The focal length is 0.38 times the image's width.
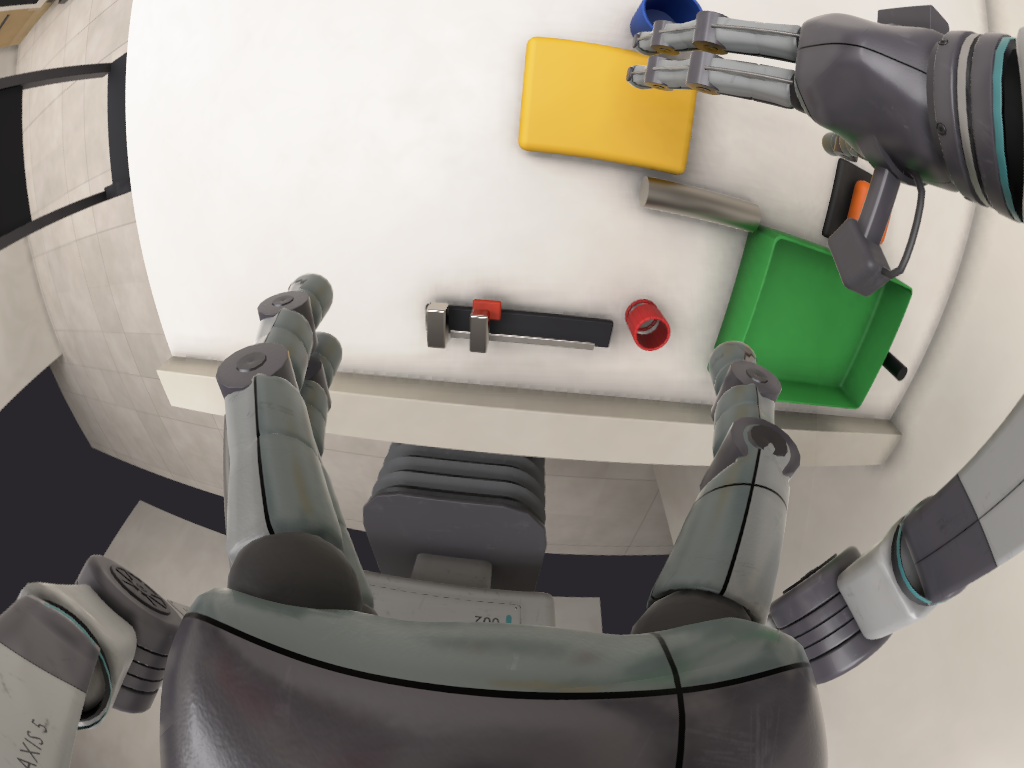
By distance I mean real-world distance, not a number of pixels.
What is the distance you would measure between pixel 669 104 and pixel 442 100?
0.606ft

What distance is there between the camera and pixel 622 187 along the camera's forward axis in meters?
0.30

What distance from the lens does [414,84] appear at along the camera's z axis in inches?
9.98

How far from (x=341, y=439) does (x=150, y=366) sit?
1.31 meters

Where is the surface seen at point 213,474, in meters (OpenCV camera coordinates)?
(-1.989, 0.603, 2.016)

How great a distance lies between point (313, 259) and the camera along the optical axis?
347mm

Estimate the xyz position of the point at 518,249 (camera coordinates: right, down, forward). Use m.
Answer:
(0.006, -0.121, 0.338)

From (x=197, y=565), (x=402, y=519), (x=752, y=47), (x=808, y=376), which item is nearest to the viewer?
(x=752, y=47)

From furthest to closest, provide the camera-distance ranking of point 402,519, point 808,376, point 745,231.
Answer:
point 402,519, point 808,376, point 745,231

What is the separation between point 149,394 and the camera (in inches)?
65.44

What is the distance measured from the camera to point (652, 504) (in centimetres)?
185.7

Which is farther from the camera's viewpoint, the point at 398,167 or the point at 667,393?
the point at 667,393

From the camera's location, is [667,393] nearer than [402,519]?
Yes

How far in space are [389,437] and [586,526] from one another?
1.79 metres

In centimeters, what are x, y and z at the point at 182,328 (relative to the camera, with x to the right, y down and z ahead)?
(-45.3, -7.6, 39.8)

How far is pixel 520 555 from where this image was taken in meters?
0.64

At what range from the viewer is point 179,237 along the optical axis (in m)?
0.33

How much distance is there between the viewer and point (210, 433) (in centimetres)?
178.6

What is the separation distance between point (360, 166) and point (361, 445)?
160.8cm

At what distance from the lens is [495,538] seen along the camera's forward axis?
1.996 ft

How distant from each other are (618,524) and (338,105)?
2107 mm

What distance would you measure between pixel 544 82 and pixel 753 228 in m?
0.22

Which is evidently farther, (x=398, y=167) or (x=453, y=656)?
(x=398, y=167)
